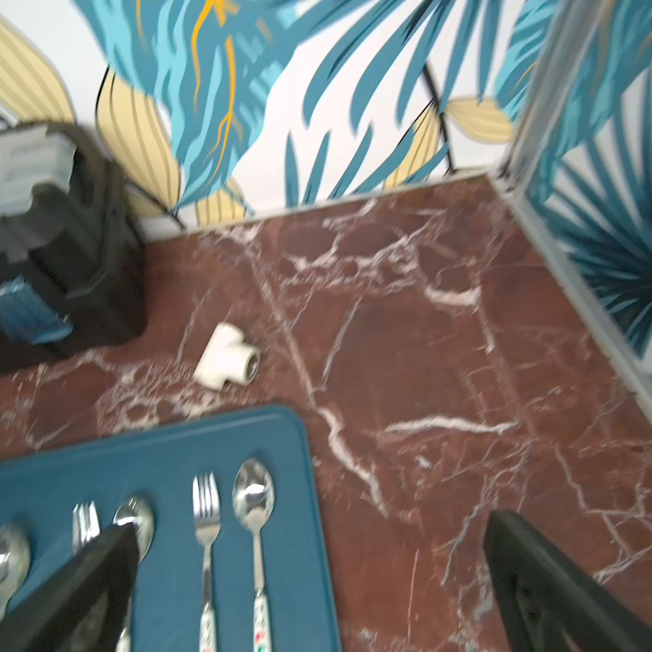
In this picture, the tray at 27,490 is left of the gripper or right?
left

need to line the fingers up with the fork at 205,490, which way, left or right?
left

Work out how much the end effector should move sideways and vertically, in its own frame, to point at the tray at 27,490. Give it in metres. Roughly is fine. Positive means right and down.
(-0.29, 0.22)

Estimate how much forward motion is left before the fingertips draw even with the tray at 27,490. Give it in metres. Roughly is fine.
0.19

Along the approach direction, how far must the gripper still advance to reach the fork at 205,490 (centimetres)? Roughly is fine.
18

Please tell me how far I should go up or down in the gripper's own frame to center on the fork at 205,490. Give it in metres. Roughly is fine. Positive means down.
0.21

